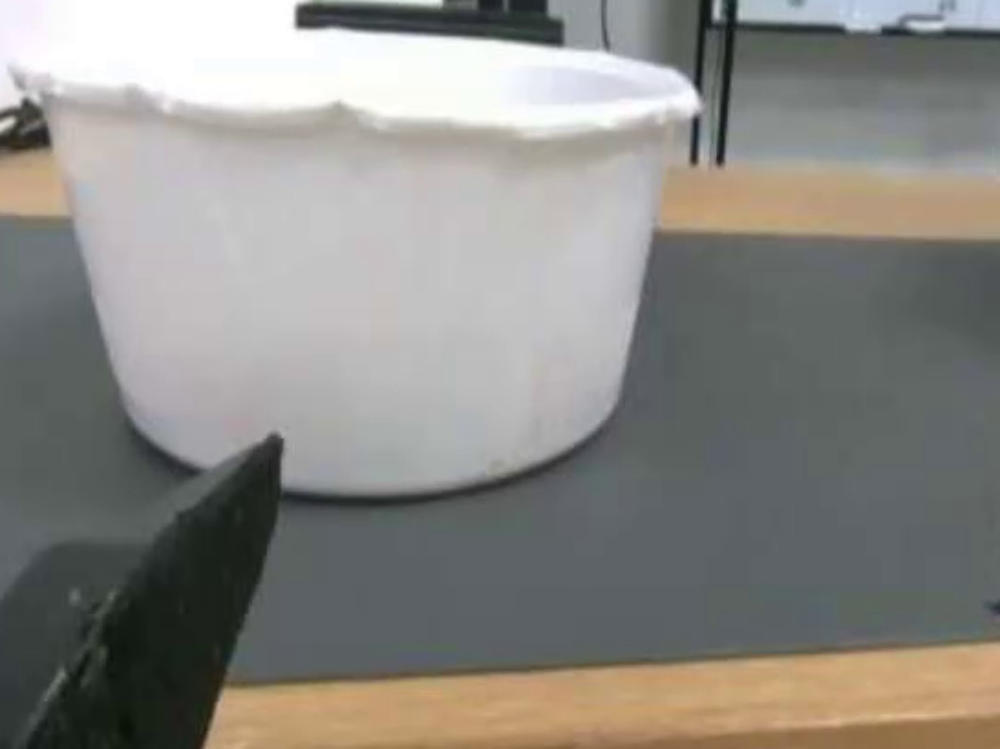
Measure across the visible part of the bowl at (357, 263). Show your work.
True size ≈ 18.4 cm
Edge pixels: (78, 248), (644, 280)
Apparent size = √((644 − 78)² + (280 − 248)²) = 567 px
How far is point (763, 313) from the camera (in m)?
0.470
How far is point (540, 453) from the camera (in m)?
0.313
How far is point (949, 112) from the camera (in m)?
3.071
